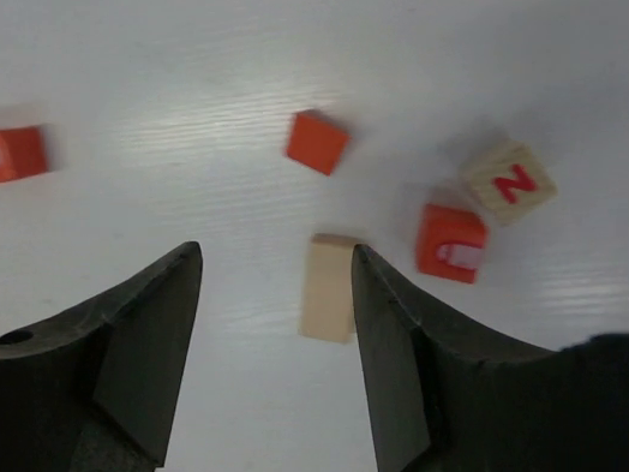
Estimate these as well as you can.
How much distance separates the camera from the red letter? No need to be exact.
The camera is 9 in from the red letter.
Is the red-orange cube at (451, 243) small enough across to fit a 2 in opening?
yes
